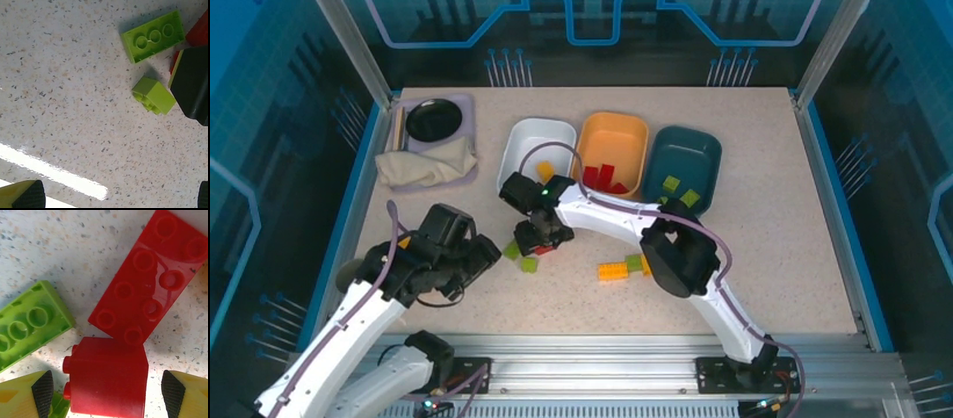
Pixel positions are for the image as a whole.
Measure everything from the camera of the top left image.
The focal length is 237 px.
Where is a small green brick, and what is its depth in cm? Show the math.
Pixel: (155, 95)
Edges: (138, 81), (169, 110)
Size in the image = sqrt((169 - 138)^2 + (110 - 81)^2) = 42 px
Physical size ≈ 4.3 cm
Depth = focal length * physical size / size in the image = 237 * 4.3 / 42 = 24.3 cm
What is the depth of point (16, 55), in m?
0.198
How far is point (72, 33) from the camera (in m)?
0.211
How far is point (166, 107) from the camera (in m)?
0.232
